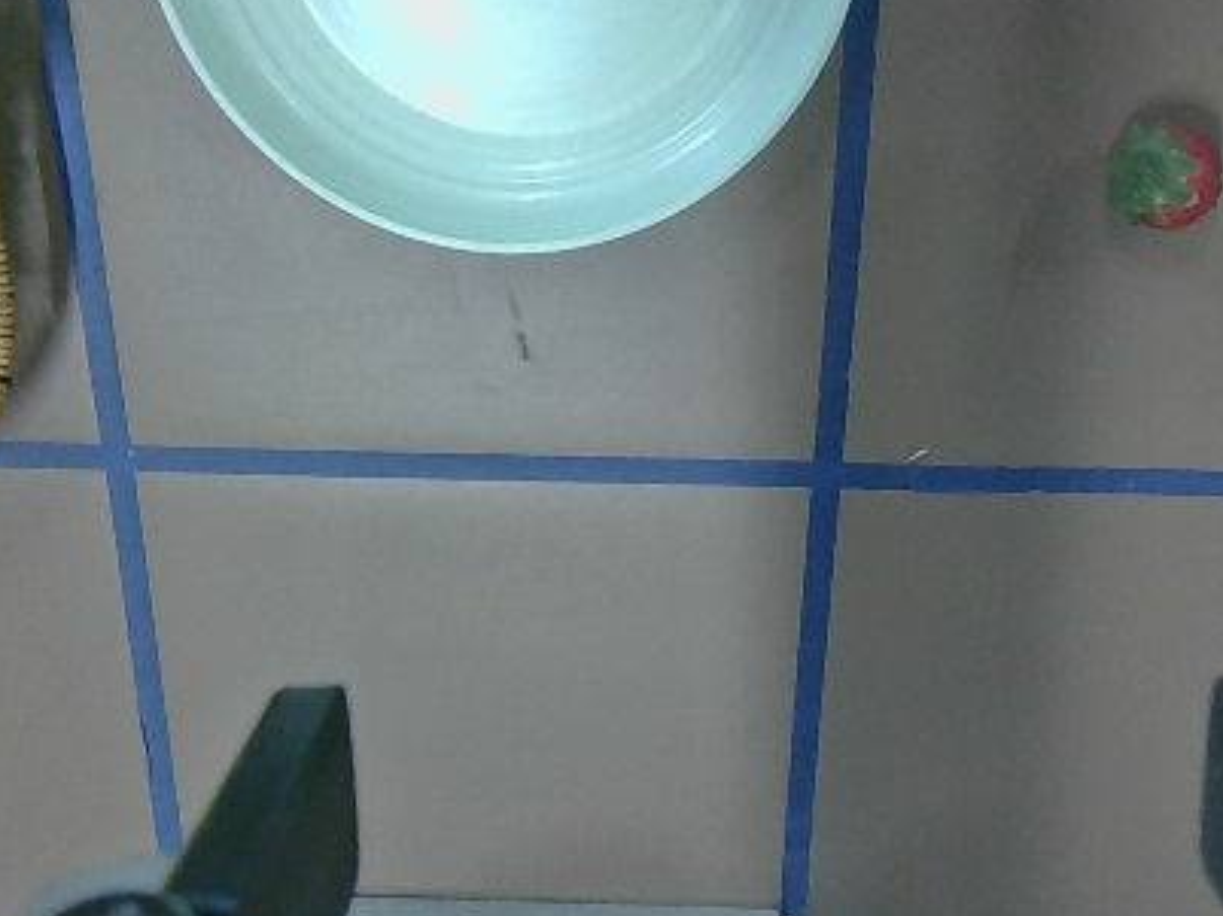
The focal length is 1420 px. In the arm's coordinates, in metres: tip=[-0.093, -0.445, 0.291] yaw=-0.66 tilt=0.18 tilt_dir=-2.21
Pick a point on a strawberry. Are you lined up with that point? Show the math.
Strawberry: pixel (1169, 171)
Spot straight below the gripper: (731, 152)
Offset right in the image ≈ 0.125 m
Offset up in the image ≈ -0.007 m
Image right, in the arm's axes = (cos(yaw), sin(yaw)) = (cos(-0.66), sin(-0.66)) = (0.790, -0.613)
Image up, in the arm's axes = (-sin(yaw), cos(yaw)) = (0.613, 0.790)
Move = offset right × image right + offset up × image up = 0.125 × (0.790, -0.613) + (-0.007) × (0.613, 0.790) = (0.094, -0.082) m
Goal = tip + move = (-0.093, -0.445) + (0.094, -0.082) = (0.001, -0.527) m
Length of the move = √(0.094² + (-0.082)²) = 0.125 m
Lined up (within 0.02 m)? 0.125 ≥ 0.02, so no
